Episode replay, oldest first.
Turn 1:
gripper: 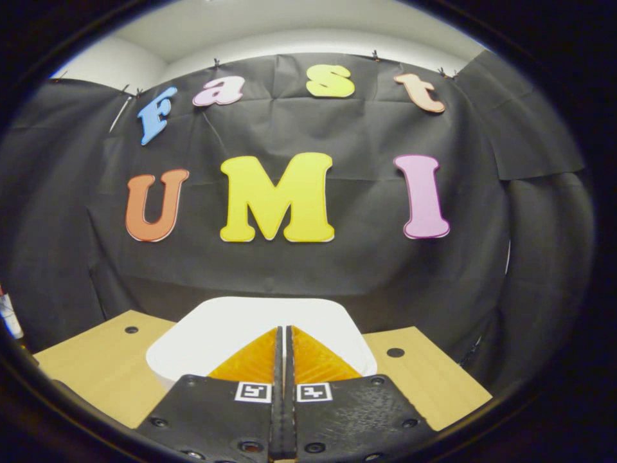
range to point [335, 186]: 58.4 cm.
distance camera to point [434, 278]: 56.6 cm.
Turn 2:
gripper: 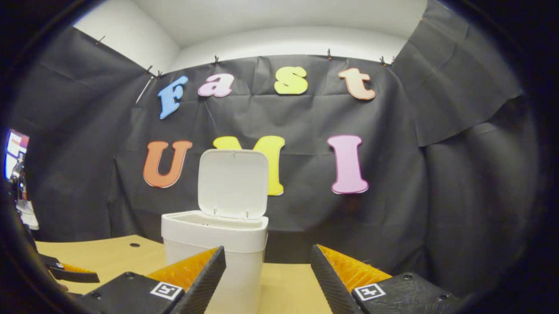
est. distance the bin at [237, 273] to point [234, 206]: 21.8 cm.
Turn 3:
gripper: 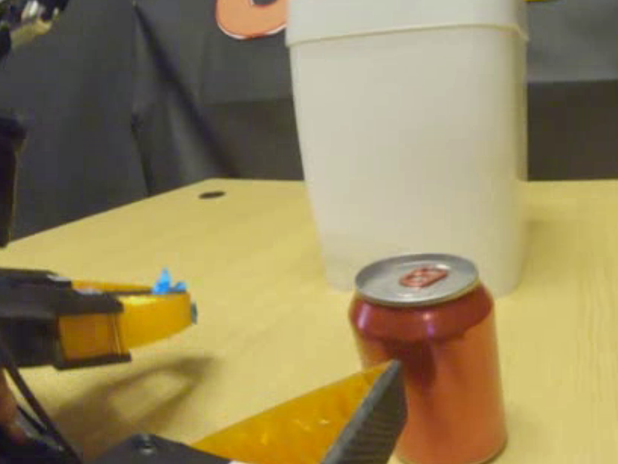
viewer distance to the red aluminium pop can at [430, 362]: 18.2 cm.
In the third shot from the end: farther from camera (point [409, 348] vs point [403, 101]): Point [403, 101].
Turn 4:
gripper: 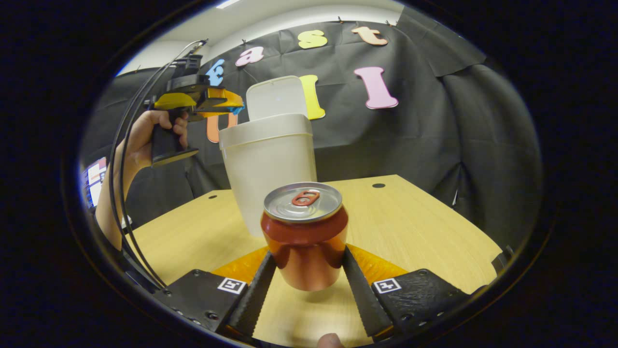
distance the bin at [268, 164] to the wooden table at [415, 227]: 35.9 cm.
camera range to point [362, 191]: 57.1 cm.
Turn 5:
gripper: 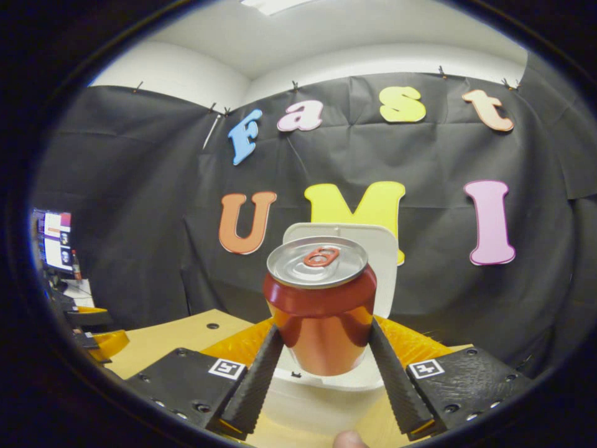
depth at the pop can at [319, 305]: 8.5 cm.
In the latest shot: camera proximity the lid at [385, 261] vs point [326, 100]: The lid at [385, 261].
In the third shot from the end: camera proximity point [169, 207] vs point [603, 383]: Point [603, 383].
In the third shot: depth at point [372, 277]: 20.9 cm.
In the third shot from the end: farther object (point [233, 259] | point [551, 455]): Point [233, 259].
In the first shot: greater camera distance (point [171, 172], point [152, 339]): Point [171, 172].
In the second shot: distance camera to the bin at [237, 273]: 23.4 cm.
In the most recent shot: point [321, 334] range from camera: 8.9 cm.
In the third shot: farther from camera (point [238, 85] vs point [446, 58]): Point [238, 85].
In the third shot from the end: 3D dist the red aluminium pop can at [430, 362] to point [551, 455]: 10.0 cm.
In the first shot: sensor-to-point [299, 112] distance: 60.5 cm.
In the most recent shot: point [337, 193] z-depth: 65.4 cm.
